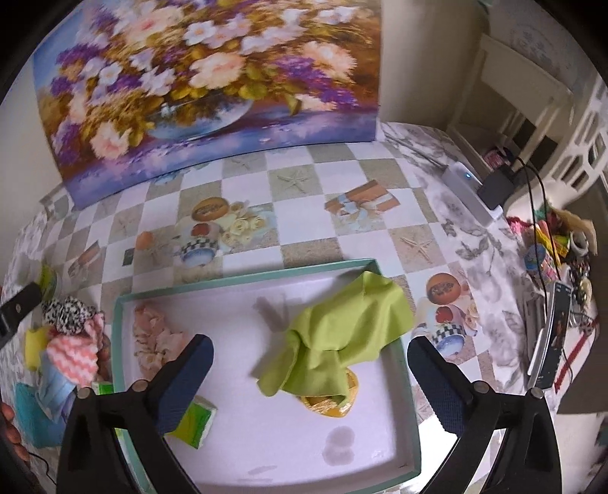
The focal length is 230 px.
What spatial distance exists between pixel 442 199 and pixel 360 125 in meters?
0.176

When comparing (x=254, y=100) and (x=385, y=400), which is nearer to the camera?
(x=385, y=400)

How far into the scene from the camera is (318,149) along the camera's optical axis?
0.334 metres

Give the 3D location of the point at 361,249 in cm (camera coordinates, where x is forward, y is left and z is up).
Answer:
(26.7, -6.2, 2.1)

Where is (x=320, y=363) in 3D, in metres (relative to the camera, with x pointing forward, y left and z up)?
(0.179, -0.010, -0.078)

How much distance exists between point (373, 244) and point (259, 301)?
0.147 m

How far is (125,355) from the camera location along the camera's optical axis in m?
0.192

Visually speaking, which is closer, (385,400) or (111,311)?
(385,400)

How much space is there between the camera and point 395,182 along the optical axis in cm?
31.0

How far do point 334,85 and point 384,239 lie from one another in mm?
243

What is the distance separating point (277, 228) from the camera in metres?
0.272

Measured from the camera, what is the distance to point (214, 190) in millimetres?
296

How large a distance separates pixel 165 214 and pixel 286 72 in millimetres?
265

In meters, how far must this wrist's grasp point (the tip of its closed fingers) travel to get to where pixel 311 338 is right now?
0.065

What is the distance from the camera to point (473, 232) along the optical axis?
11.21 inches

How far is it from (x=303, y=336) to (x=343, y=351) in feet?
0.135

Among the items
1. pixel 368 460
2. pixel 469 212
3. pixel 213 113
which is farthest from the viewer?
pixel 469 212

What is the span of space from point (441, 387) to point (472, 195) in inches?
13.35

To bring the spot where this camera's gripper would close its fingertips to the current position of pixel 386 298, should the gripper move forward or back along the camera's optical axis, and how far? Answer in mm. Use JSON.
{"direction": "forward", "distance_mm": 74}

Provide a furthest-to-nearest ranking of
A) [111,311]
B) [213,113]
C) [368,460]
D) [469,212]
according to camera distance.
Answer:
[469,212]
[213,113]
[111,311]
[368,460]

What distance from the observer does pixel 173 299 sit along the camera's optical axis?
223 millimetres

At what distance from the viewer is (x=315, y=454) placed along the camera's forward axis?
173mm

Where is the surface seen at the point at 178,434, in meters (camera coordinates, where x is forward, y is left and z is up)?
(0.152, 0.121, -0.156)

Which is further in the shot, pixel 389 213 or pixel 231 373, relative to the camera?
pixel 389 213

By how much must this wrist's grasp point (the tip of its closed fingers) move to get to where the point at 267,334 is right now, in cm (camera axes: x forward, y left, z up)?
(9.2, 4.1, -2.9)

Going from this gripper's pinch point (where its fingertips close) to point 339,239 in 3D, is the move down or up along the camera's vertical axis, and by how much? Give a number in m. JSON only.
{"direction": "up", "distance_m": 0.069}

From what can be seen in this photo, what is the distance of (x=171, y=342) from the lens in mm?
180
